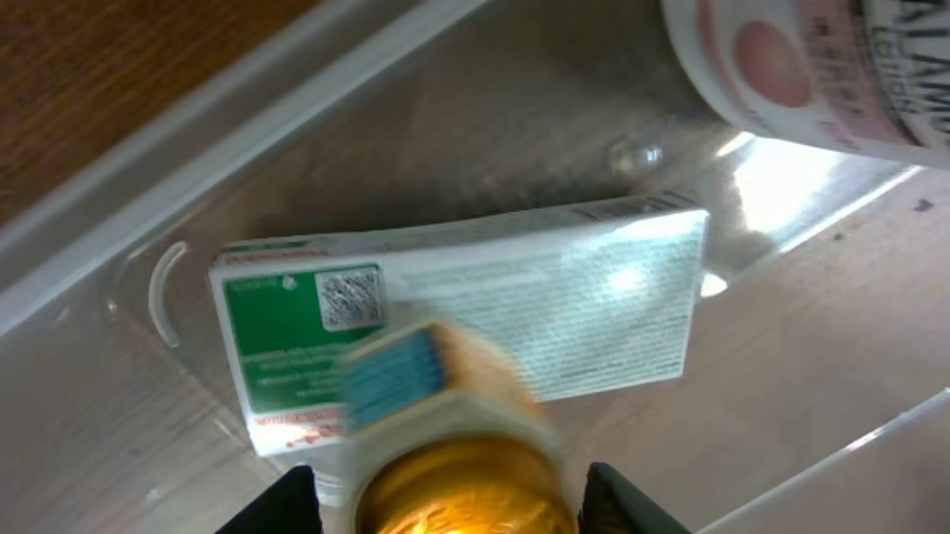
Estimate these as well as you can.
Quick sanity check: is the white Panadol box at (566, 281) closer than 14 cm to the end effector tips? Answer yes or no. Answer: yes
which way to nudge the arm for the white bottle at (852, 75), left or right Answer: right
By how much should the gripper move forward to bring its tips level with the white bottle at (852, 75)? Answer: 3.0 cm
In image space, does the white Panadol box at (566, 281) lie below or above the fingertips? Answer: above
